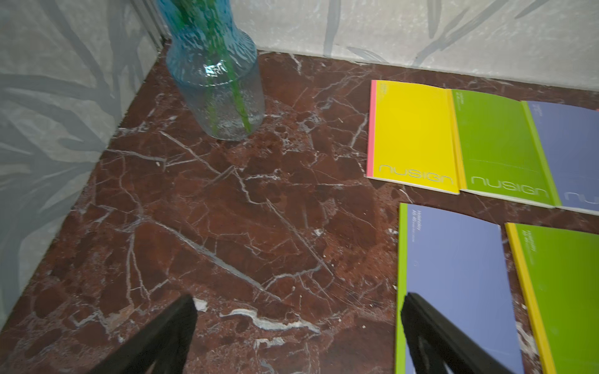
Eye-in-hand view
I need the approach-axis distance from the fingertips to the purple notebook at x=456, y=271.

Measured along the approach axis, the fingertips are short of the purple notebook at x=456, y=271 by 5.8 in.

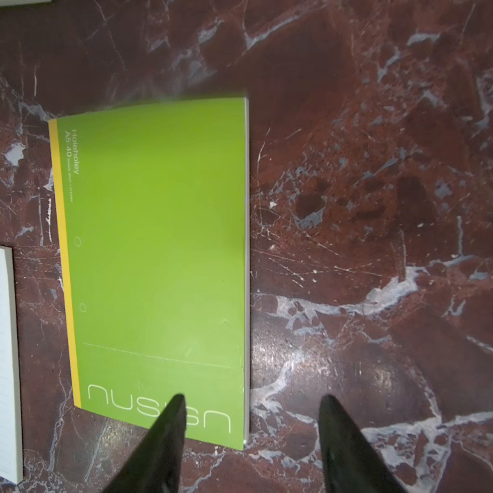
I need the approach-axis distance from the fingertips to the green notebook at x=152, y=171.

Measured along the approach axis, the fingertips are short of the green notebook at x=152, y=171 by 4.9 in.

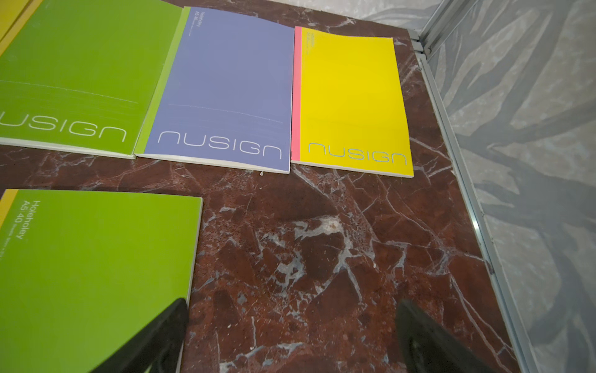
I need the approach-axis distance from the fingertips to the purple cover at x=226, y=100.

Measured along the approach axis, the fingertips are short of the purple cover at x=226, y=100 by 7.3 in.

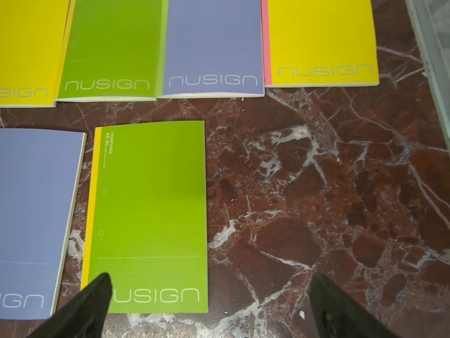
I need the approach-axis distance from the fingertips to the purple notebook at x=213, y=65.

Measured along the approach axis, the fingertips are short of the purple notebook at x=213, y=65 by 9.6 in.

